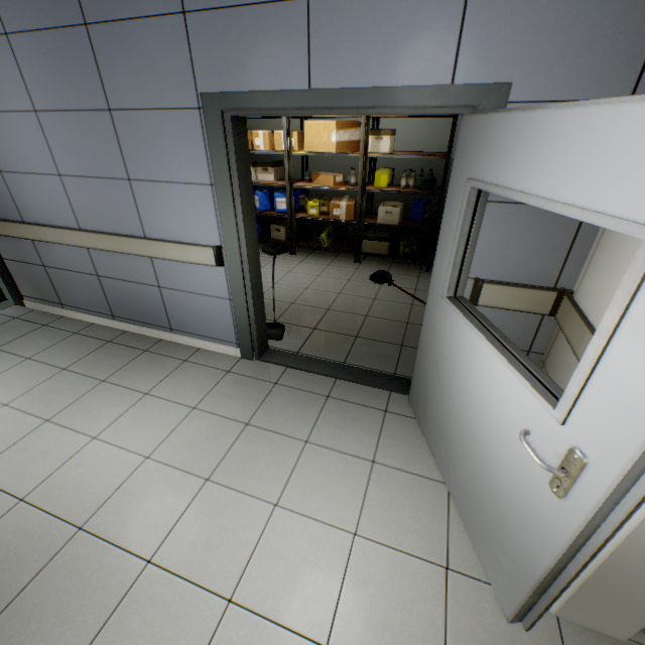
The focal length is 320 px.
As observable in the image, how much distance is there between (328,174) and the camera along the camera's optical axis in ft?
17.0

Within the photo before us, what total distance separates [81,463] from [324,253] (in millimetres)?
4738

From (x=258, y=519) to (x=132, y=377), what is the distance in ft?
6.18

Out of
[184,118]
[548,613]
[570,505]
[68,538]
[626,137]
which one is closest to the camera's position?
[626,137]

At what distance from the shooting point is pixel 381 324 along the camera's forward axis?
385 cm

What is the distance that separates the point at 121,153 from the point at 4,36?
3.74 feet

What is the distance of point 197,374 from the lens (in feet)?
9.98

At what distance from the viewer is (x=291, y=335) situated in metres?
3.63

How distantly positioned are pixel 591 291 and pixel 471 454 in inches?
43.5

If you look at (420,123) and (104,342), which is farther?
(420,123)

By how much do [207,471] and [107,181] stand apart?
8.34 ft

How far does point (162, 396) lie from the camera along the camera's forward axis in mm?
2787

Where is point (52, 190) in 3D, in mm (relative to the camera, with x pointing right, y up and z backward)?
(-2554, 1246, -3055)

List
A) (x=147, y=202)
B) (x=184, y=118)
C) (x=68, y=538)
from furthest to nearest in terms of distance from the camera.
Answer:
(x=147, y=202) > (x=184, y=118) > (x=68, y=538)

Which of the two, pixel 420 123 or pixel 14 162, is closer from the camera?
pixel 14 162

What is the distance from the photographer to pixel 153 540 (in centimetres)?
181

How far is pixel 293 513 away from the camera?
1944 millimetres

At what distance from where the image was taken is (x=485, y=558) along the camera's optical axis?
165cm

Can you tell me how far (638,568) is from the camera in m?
1.23

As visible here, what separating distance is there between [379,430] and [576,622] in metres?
1.36

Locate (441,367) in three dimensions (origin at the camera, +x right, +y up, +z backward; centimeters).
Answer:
(76, -28, -205)

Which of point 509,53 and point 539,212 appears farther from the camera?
point 539,212

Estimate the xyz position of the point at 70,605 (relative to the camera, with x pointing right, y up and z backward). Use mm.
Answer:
(-1225, -1372, -1565)
